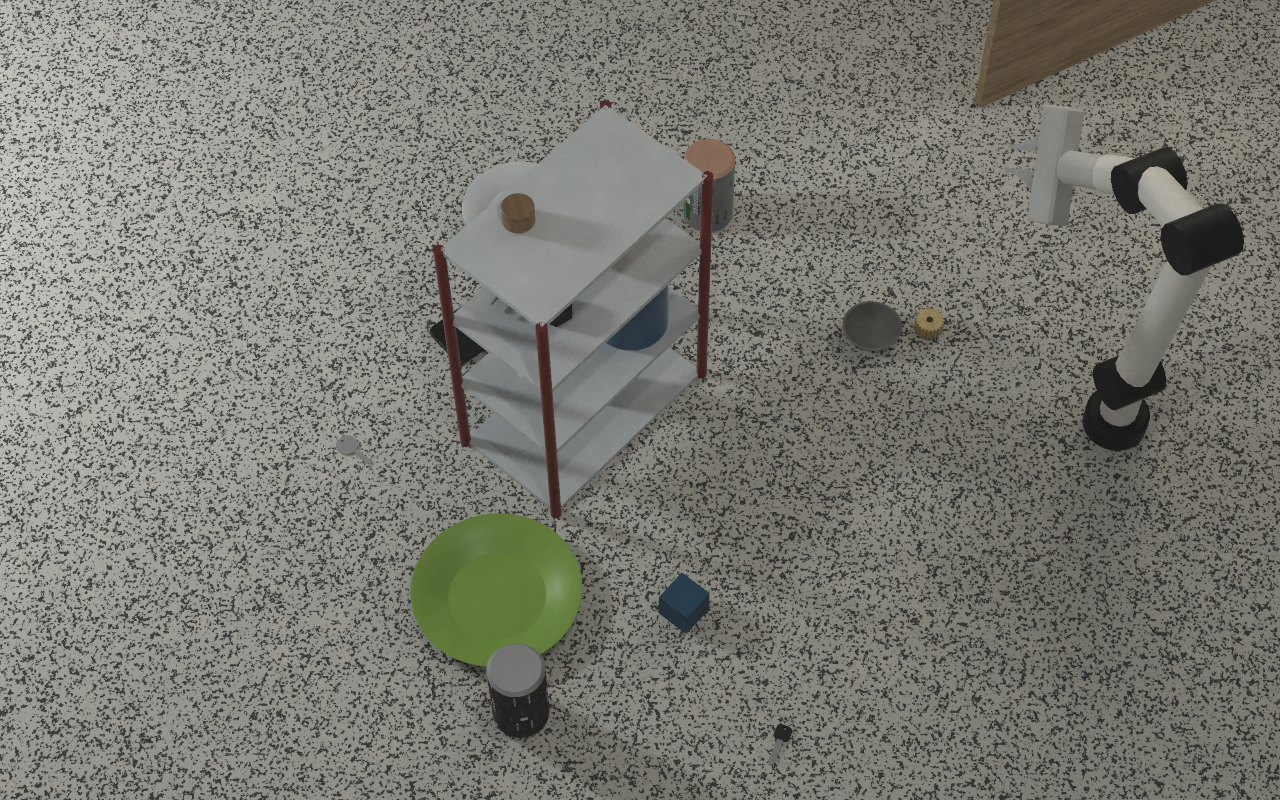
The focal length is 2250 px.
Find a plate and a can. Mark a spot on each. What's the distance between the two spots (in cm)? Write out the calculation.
Plate: at (495, 587), depth ~ 270.0 cm
Can: at (518, 690), depth ~ 250.0 cm
Offset in the image plane ~ 10.5 cm
Depth offset = 270.0 - 250.0 = 20.0 cm
Straight-line distance = sqrt(offset in the image plane**2 + depth offset**2) = sqrt(10.5**2 + 20.0**2) = 22.6 cm
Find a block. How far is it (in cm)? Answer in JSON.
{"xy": [684, 603], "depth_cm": 264.4}
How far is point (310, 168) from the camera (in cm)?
304.2
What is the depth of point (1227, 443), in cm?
280.5
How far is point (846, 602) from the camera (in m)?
2.691
